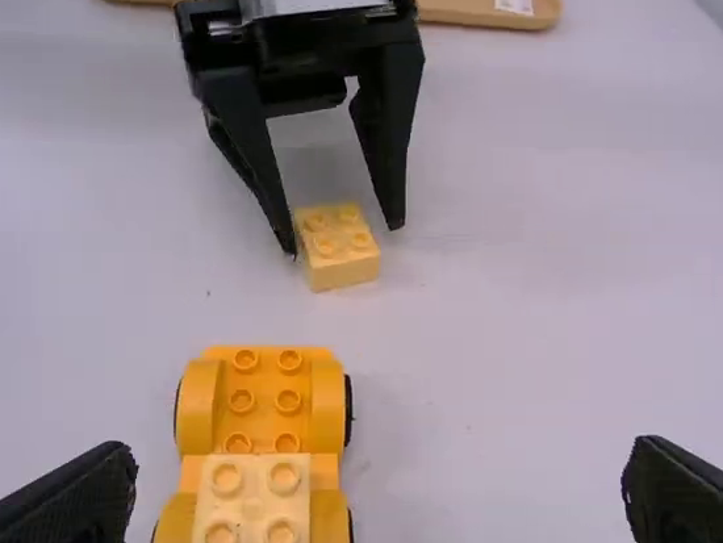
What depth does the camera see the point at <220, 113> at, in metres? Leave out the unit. 0.204
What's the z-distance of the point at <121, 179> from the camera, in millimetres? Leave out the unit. 272
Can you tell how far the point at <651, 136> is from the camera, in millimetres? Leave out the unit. 350
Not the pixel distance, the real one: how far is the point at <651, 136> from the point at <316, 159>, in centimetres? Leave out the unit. 23.6
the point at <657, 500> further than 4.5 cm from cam Yes
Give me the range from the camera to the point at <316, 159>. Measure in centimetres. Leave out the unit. 29.7
